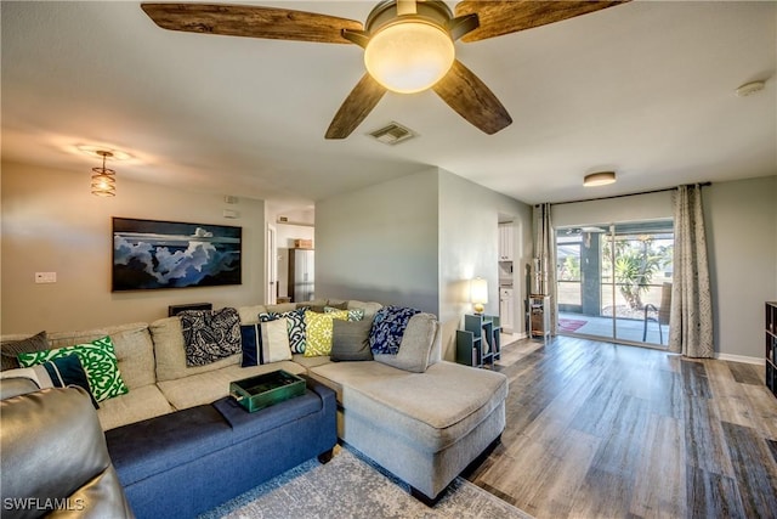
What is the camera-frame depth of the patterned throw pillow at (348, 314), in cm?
302.1
